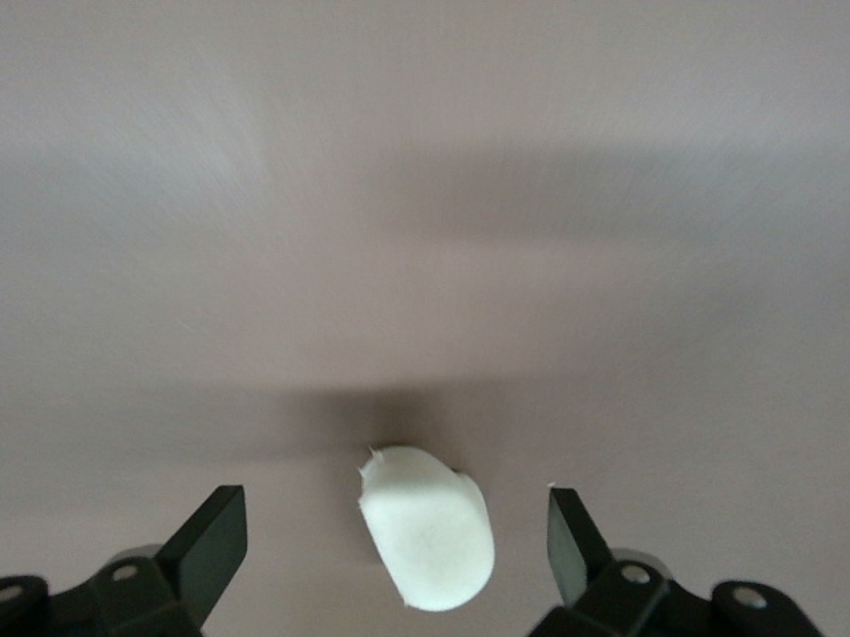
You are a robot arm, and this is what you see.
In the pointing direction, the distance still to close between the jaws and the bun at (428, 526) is 19 millimetres.
